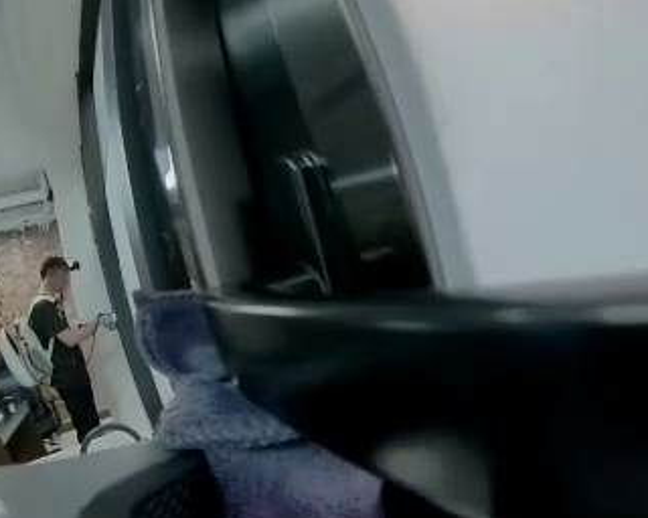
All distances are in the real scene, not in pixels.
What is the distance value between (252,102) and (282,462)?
0.139m

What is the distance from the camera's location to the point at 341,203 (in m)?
0.104

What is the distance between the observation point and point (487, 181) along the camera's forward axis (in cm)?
8.1

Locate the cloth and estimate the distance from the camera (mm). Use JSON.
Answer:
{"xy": [270, 508], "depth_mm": 71}

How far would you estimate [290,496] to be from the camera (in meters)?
0.072

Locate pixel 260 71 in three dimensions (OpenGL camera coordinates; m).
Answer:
(-0.027, 0.081, -0.119)

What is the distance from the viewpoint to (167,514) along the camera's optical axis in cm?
5.6

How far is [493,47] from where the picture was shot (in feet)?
0.230

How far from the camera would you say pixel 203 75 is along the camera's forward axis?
12.9 cm

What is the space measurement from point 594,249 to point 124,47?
0.820 feet

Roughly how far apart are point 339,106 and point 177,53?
96 millimetres

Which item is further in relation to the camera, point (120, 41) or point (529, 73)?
point (120, 41)

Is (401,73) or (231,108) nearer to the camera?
(401,73)

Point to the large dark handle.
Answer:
(574, 375)

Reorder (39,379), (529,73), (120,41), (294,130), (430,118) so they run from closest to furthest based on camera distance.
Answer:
(529,73) → (430,118) → (294,130) → (120,41) → (39,379)

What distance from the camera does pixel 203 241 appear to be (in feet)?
0.407

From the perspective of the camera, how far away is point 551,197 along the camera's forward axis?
6.9cm

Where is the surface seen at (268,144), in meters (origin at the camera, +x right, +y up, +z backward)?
(-0.023, 0.048, -0.123)
